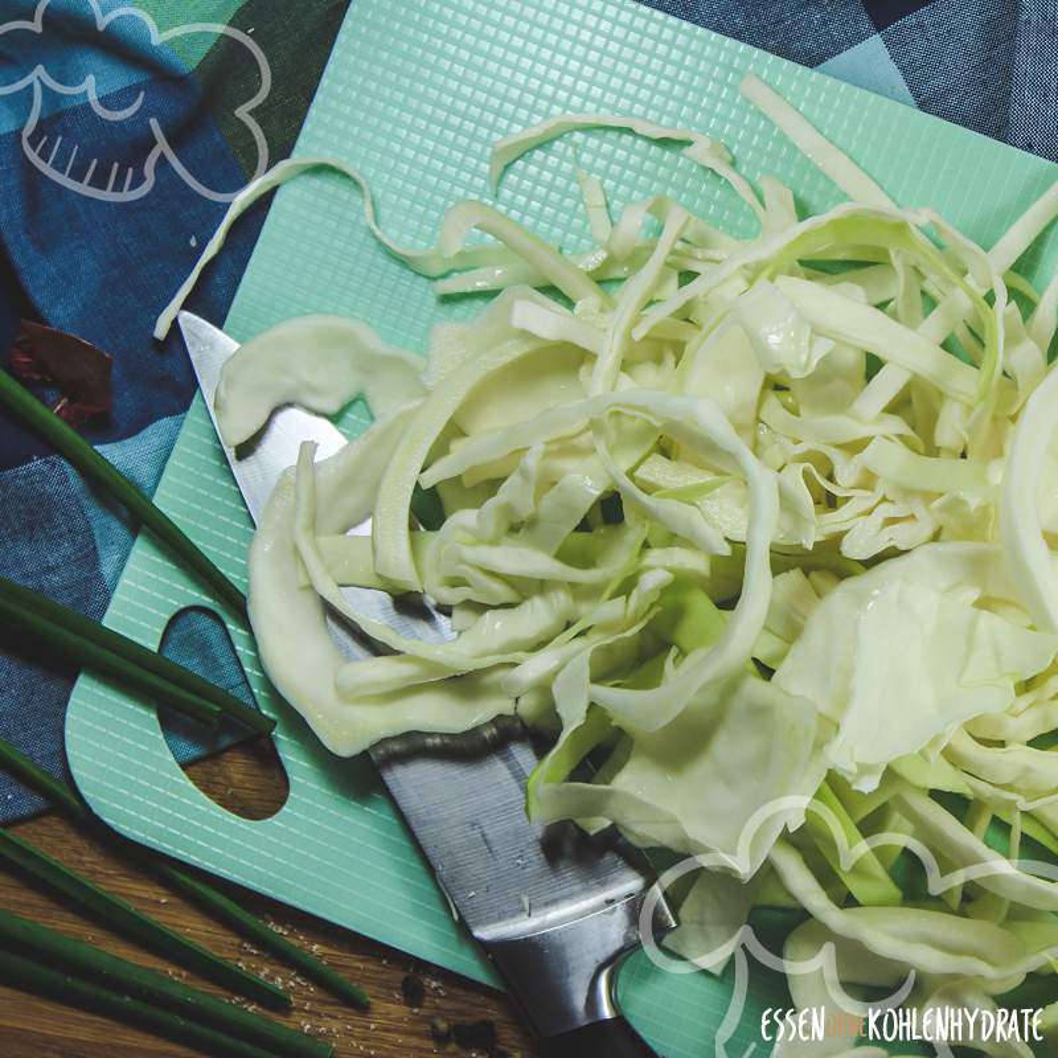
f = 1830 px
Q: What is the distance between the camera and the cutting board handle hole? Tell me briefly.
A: Approximately 52.4 cm.
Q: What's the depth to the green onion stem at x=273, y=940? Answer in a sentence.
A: Its depth is about 51.1 cm.
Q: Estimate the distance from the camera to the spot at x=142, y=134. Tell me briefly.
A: 54.5 cm.
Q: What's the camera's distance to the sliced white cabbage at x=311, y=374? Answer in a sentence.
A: I'd say 50.8 cm.
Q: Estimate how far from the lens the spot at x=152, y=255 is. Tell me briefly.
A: Approximately 54.2 cm.
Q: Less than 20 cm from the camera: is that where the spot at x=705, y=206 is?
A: no
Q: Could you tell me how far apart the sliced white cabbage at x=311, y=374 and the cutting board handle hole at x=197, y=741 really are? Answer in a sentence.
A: I get 11.0 cm.
